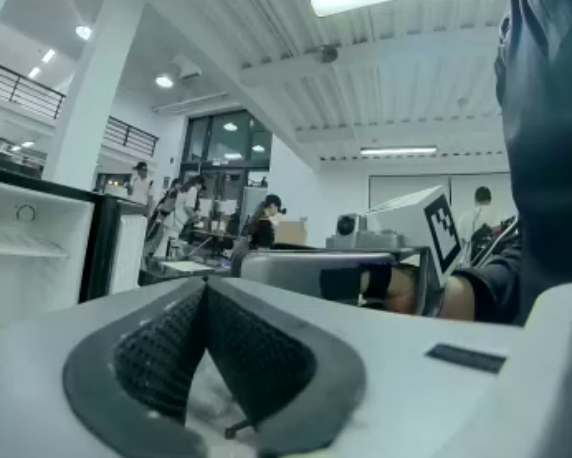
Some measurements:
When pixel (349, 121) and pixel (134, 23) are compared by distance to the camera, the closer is pixel (134, 23).
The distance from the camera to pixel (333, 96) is 3.0 metres.
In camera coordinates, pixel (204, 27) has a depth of 1.7 metres.
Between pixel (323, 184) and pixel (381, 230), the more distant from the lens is pixel (323, 184).
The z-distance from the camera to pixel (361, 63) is 2.0 metres.
